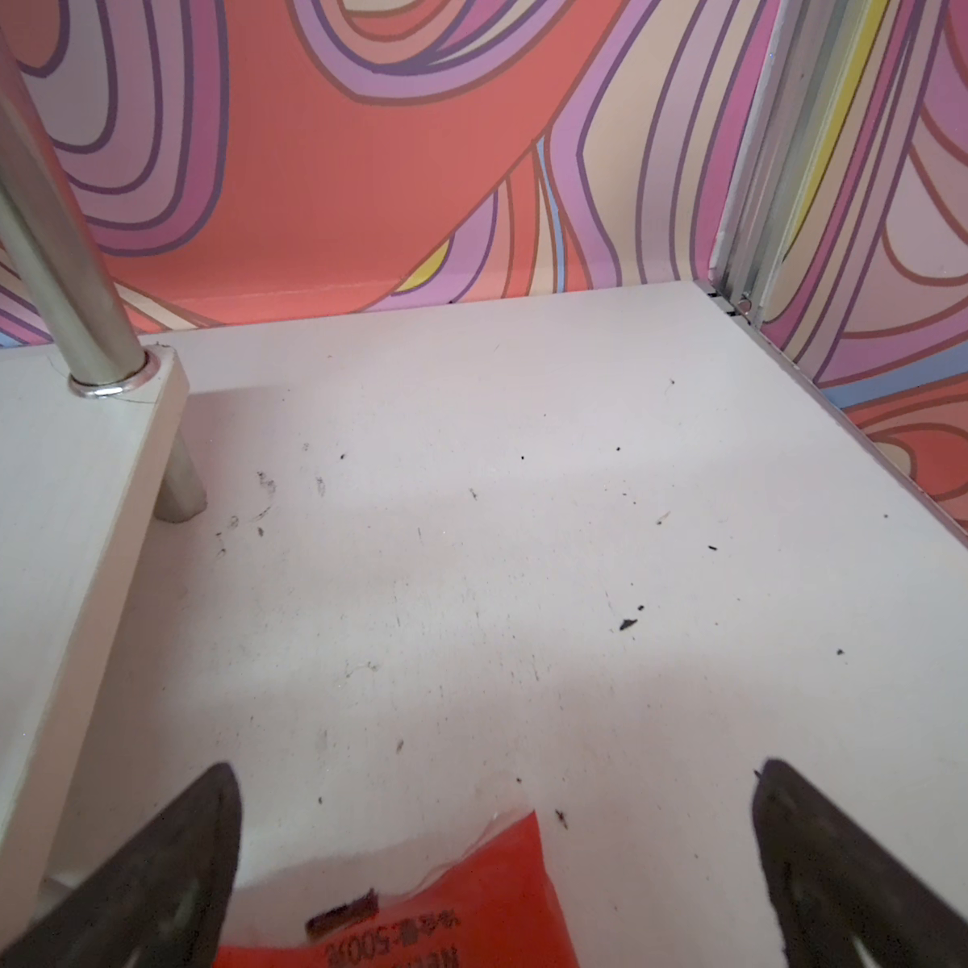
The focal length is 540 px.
TCP to the red bag at (484, 919) along tool axis:
1.0 centimeters
end effector line-up move for the red bag at (484, 919):
right by 0.0 centimeters, then down by 5.8 centimeters
